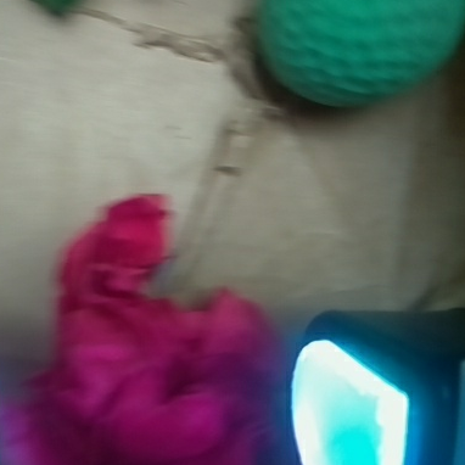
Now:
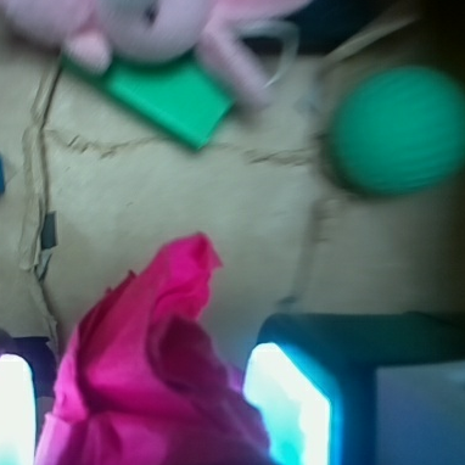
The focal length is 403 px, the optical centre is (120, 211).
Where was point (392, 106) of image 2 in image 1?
out of view
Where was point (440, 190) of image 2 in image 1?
[402, 133]
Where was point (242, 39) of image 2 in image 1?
out of view
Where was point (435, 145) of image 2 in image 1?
[410, 1]
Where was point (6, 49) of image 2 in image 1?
out of view
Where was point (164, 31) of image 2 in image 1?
out of view
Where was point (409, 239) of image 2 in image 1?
[351, 194]
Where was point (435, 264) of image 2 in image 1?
[382, 237]
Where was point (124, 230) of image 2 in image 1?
out of view
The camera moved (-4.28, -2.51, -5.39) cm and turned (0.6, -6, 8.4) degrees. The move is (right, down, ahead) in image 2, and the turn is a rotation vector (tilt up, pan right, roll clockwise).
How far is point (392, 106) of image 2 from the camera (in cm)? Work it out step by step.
In image 1: out of view, so can't triangulate
Depth: about 12.0 cm
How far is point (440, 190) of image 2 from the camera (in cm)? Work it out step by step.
In image 1: (402, 133)
Lens distortion: too large to triangulate
Depth: about 15.5 cm
